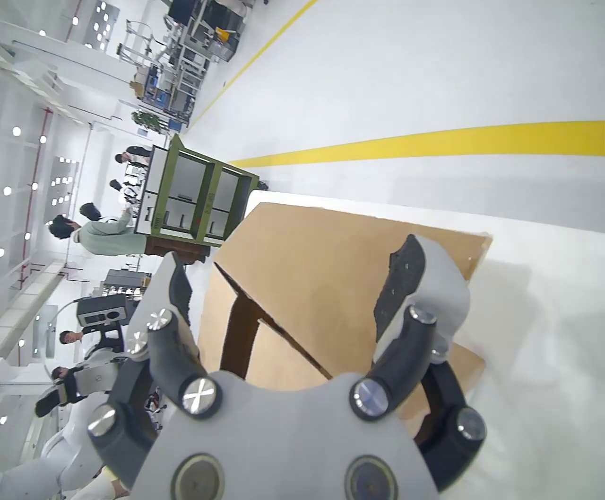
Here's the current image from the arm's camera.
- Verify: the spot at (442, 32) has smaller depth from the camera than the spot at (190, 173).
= Yep
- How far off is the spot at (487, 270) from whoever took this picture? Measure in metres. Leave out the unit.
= 0.21
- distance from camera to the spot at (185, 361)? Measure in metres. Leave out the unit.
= 0.07
